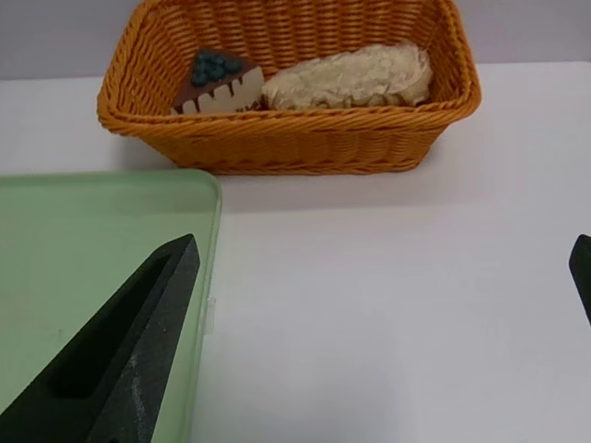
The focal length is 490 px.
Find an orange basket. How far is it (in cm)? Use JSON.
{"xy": [338, 141], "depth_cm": 40.9}
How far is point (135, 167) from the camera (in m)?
0.477
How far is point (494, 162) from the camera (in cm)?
47.4
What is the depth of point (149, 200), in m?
0.442
